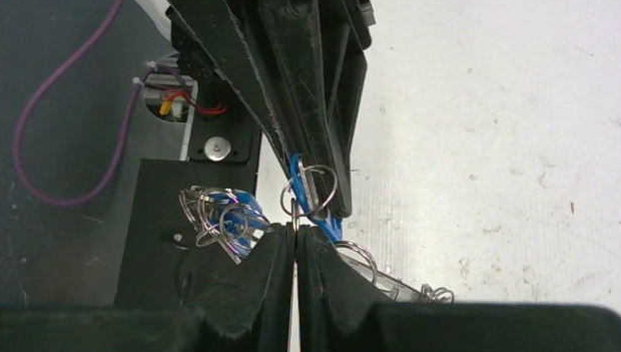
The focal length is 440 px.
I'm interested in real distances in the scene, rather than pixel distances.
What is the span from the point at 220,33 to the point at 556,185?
45.7cm

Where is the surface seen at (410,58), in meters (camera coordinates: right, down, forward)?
(0.122, -0.144, 0.537)

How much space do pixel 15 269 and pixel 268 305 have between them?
48.8 centimetres

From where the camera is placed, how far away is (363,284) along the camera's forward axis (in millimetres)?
91

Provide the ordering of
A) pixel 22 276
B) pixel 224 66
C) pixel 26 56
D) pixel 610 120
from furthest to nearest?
pixel 26 56, pixel 610 120, pixel 22 276, pixel 224 66

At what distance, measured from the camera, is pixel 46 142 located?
504 mm

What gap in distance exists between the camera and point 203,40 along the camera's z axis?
0.144 meters

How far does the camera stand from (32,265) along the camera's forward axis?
45.6cm

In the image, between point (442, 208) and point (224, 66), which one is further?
point (442, 208)

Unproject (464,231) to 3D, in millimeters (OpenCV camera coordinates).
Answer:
(164, 59, 465)

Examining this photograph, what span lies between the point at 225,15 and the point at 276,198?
1.144 feet

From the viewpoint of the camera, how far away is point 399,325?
0.120 ft

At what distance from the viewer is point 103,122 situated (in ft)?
1.677

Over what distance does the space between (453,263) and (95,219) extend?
388 millimetres

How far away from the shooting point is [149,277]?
1.466 ft

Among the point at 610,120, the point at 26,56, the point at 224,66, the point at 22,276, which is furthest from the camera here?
the point at 26,56

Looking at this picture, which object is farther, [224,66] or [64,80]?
[64,80]

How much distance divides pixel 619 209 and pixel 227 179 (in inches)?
16.86

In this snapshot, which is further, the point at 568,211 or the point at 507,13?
the point at 507,13

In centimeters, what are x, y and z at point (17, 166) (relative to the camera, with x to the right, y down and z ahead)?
(-34.0, -1.0, 49.4)

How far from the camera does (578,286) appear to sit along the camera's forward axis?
0.445 meters

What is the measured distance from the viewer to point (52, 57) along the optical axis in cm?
54.3

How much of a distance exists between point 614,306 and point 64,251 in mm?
575
